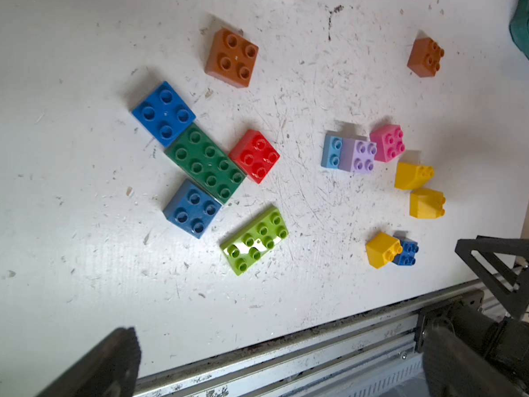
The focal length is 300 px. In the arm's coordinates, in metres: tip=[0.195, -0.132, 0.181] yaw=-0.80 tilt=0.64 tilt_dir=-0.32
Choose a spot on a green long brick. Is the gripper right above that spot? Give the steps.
Green long brick: at (195, 153)
Going straight down, the gripper lands at: (166, 212)
Offset right in the image ~ 0.026 m
Offset up in the image ~ 0.040 m
Image right, in the arm's axes = (cos(yaw), sin(yaw)) = (cos(-0.80), sin(-0.80)) = (0.697, -0.717)
Image up, in the arm's axes = (-sin(yaw), cos(yaw)) = (0.717, 0.697)
Move = offset right * image right + offset up * image up = 0.026 * (0.697, -0.717) + 0.040 * (0.717, 0.697) = (0.047, 0.009) m
Target = tip + move = (0.195, -0.132) + (0.047, 0.009) = (0.242, -0.123) m
Distance to move = sqrt(0.047**2 + 0.009**2) = 0.048 m
Lined up (within 0.02 m)? 0.048 >= 0.02, so no
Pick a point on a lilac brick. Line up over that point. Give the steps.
Lilac brick: at (358, 149)
Going straight down, the gripper lands at: (166, 212)
Offset right in the image ~ 0.180 m
Offset up in the image ~ 0.036 m
Image right, in the arm's axes = (cos(yaw), sin(yaw)) = (cos(-0.80), sin(-0.80)) = (0.697, -0.717)
Image up, in the arm's axes = (-sin(yaw), cos(yaw)) = (0.717, 0.697)
Move = offset right * image right + offset up * image up = 0.180 * (0.697, -0.717) + 0.036 * (0.717, 0.697) = (0.151, -0.104) m
Target = tip + move = (0.195, -0.132) + (0.151, -0.104) = (0.346, -0.236) m
Distance to move = sqrt(0.151**2 + (-0.104)**2) = 0.183 m
Lined up already (within 0.02 m)? 0.183 >= 0.02, so no
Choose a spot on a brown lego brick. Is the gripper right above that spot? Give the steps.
Brown lego brick: at (234, 53)
Going straight down, the gripper lands at: (166, 212)
Offset right in the image ~ 0.055 m
Offset up in the image ~ 0.111 m
Image right, in the arm's axes = (cos(yaw), sin(yaw)) = (cos(-0.80), sin(-0.80)) = (0.697, -0.717)
Image up, in the arm's axes = (-sin(yaw), cos(yaw)) = (0.717, 0.697)
Move = offset right * image right + offset up * image up = 0.055 * (0.697, -0.717) + 0.111 * (0.717, 0.697) = (0.118, 0.038) m
Target = tip + move = (0.195, -0.132) + (0.118, 0.038) = (0.313, -0.094) m
Distance to move = sqrt(0.118**2 + 0.038**2) = 0.124 m
Lined up (within 0.02 m)? 0.124 >= 0.02, so no
